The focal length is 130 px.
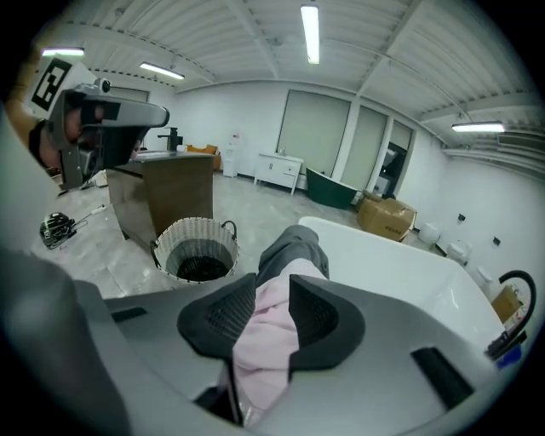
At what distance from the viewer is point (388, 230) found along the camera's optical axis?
172.2 centimetres

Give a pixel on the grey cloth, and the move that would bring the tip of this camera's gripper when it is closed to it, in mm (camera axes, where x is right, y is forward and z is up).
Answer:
(293, 248), offset (68, 251, -46)

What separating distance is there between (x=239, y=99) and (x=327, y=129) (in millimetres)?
2507

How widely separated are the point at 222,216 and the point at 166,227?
99.9cm

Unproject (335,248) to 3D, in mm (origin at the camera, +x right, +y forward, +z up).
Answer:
(327, 607, -177)

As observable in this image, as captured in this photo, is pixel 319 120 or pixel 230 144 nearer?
pixel 319 120

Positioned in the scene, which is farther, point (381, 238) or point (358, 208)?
point (358, 208)

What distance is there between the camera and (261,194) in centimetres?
258.4

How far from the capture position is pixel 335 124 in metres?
2.615

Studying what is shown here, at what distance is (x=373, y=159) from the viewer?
2647mm

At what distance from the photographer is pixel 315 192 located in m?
2.755

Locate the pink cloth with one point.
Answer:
(267, 341)

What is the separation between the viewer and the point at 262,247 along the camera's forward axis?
3.981 feet

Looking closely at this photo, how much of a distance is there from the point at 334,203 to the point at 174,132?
9.607ft

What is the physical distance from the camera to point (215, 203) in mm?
1858

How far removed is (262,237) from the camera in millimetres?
1354

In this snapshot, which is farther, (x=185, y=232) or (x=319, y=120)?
(x=319, y=120)

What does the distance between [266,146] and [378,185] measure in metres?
3.265

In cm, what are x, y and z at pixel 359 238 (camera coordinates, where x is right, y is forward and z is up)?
(45.0, 57.9, -12.5)
